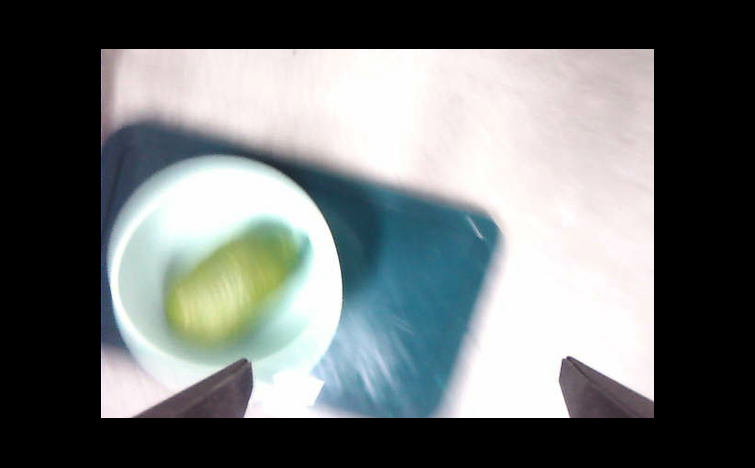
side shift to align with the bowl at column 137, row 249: Left by 0.14 m.
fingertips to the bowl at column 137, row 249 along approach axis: 0.11 m.
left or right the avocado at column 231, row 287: Left.
